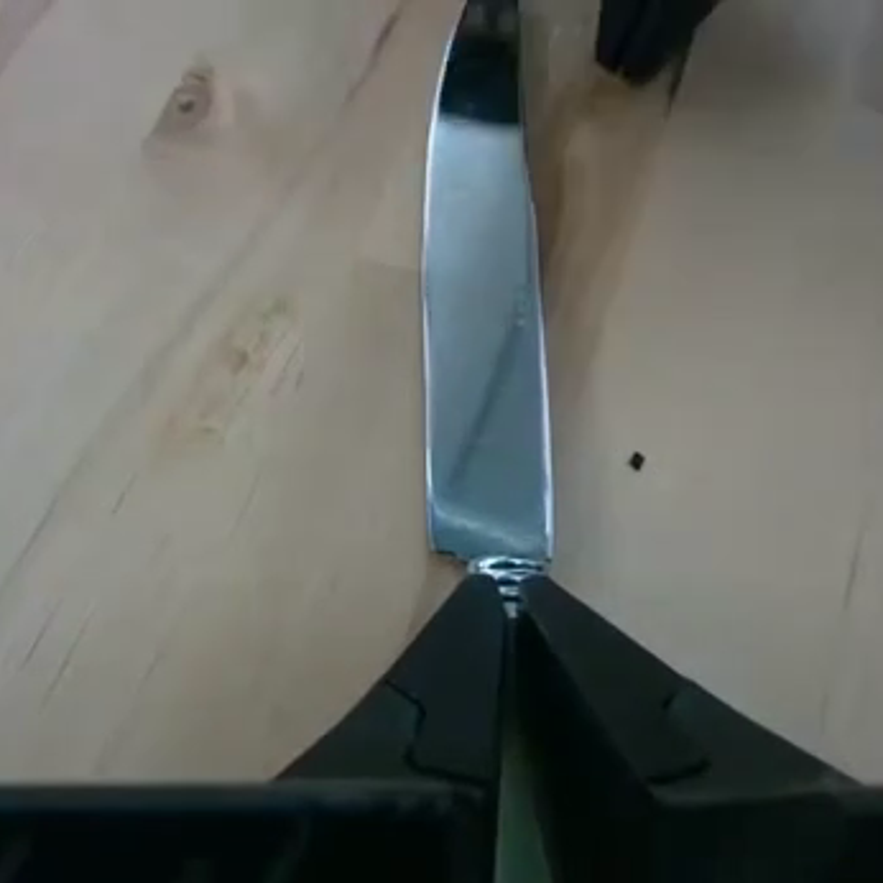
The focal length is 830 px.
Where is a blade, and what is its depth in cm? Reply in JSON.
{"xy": [481, 253], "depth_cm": 13.3}
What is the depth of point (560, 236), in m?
0.140
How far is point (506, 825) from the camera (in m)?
0.110
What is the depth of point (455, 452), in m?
0.123
